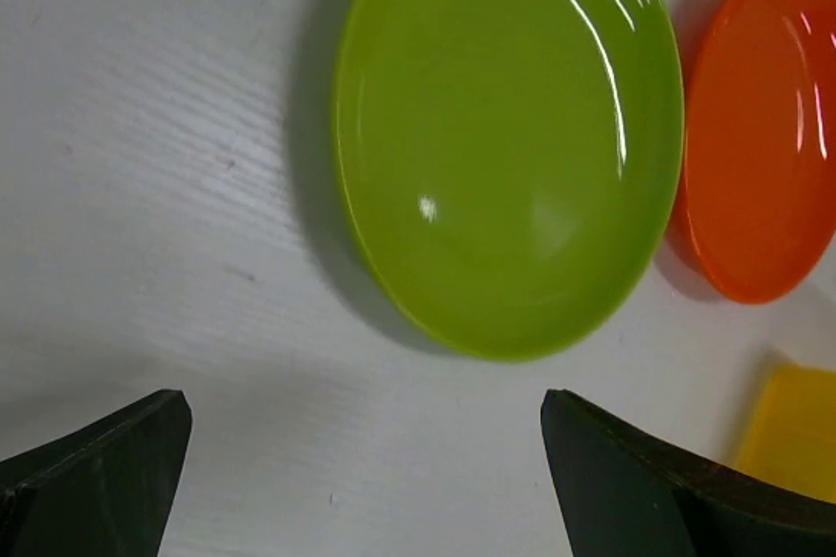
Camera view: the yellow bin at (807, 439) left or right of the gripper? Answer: Right
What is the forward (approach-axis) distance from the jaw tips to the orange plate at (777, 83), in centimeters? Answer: Around 17.9 centimeters
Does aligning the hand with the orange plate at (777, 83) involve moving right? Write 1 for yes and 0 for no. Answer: 1
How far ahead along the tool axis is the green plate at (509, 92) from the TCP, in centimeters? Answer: Around 10.3 centimeters
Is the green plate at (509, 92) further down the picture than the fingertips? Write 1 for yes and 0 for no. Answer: 0
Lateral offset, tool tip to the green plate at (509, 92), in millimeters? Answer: Right: 46 millimeters
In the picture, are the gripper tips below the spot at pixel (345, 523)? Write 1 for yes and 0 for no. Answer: 0
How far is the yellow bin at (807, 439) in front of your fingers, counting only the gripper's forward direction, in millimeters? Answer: Around 70 millimeters
